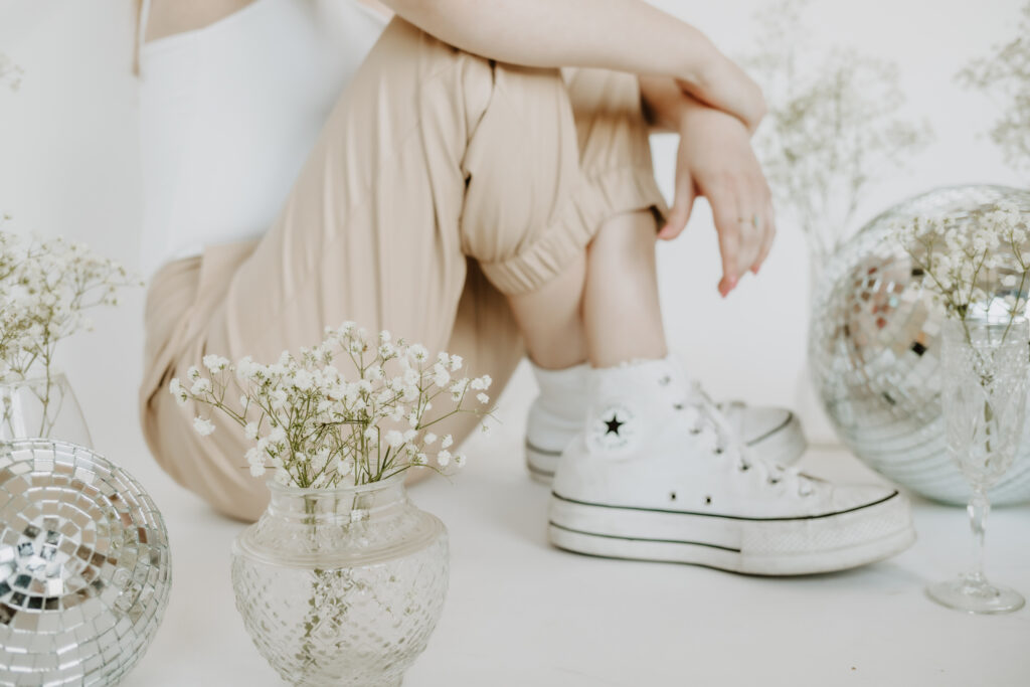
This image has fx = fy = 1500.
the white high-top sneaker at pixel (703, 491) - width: 4.4 inches
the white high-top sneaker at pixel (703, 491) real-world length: 10.6 inches
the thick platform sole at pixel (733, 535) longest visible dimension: 10.7 inches
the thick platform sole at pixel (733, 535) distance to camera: 44.1 inches
